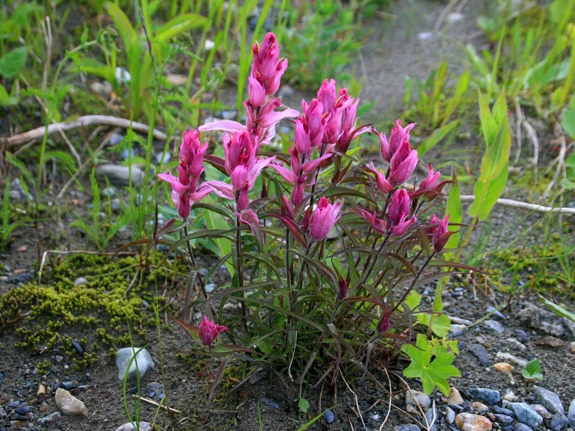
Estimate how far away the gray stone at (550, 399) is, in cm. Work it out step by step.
Edge pixels: (531, 389), (565, 412)
True span ~ 3.1 cm
Span in pixels = sqrt((565 - 531)**2 + (412 - 389)**2) = 41 px
Focal length ~ 1220 px
Distance from the camera = focal length * true span / span in pixels = 1220 * 3.1 / 41 = 92.2 cm
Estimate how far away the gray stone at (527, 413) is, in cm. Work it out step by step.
Edge pixels: (511, 402), (538, 427)
True span ~ 2.7 cm
Span in pixels = sqrt((538 - 511)**2 + (427 - 402)**2) = 37 px
Distance from the camera = focal length * true span / span in pixels = 1220 * 2.7 / 37 = 89.0 cm
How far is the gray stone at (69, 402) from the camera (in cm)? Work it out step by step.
Edge pixels: (55, 391), (87, 416)
True span ~ 3.0 cm
Span in pixels = sqrt((87 - 55)**2 + (416 - 391)**2) = 41 px
Distance from the camera = focal length * true span / span in pixels = 1220 * 3.0 / 41 = 89.3 cm
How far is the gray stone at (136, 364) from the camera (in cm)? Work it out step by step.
Edge pixels: (115, 363), (154, 364)
True span ~ 3.0 cm
Span in pixels = sqrt((154 - 115)**2 + (364 - 363)**2) = 39 px
Distance from the camera = focal length * true span / span in pixels = 1220 * 3.0 / 39 = 93.8 cm
